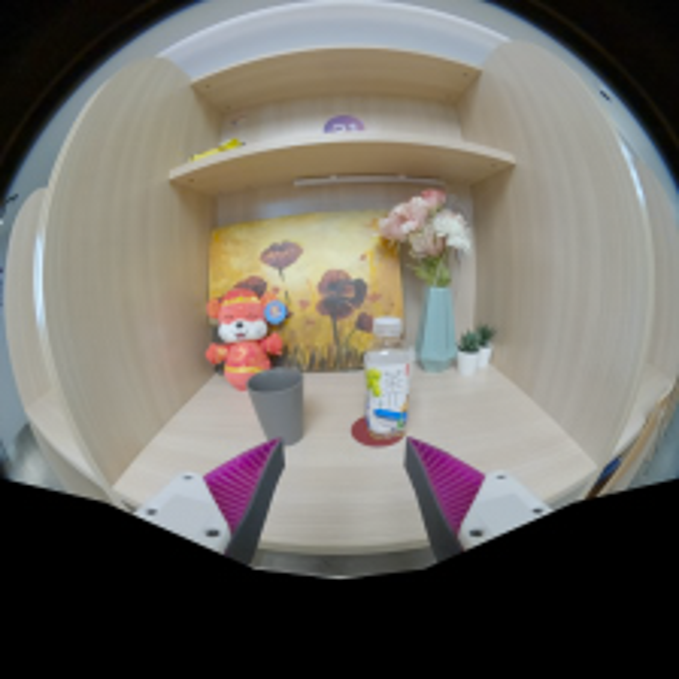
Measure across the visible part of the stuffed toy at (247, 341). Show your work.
Real size ~ 21.2 cm
Opposite edges: (247, 289), (247, 383)
Apparent size = 383 - 289 = 94 px
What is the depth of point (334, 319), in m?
0.638
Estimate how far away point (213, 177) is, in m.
0.468
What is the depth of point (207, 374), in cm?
63.4
